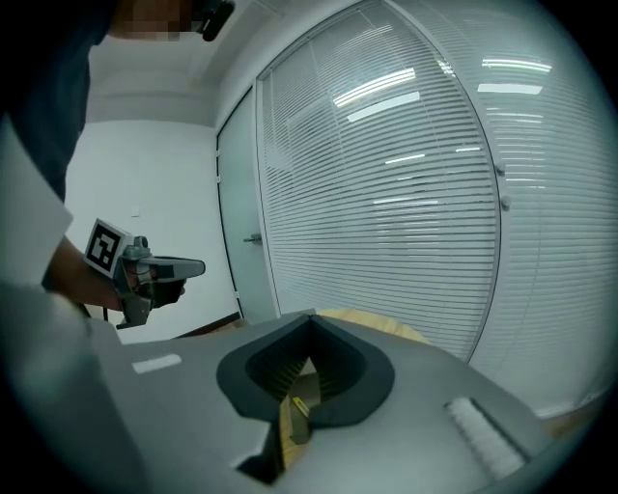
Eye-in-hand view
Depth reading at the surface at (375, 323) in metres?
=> 0.434 m
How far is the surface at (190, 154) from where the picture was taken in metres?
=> 1.192 m
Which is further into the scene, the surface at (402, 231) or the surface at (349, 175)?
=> the surface at (349, 175)
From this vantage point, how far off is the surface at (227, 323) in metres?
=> 1.549 m
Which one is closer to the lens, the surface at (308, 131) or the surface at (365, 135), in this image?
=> the surface at (365, 135)
